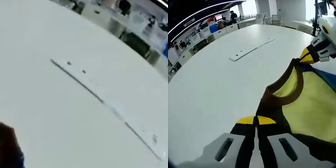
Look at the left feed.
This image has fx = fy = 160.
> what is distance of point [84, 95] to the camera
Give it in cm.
27.1
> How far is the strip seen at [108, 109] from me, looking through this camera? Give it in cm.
27.8
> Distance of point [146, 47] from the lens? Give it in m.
2.888
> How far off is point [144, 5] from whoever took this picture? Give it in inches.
279.5
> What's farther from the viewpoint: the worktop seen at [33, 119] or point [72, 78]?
point [72, 78]
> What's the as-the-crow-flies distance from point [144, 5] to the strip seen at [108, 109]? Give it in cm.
854.6
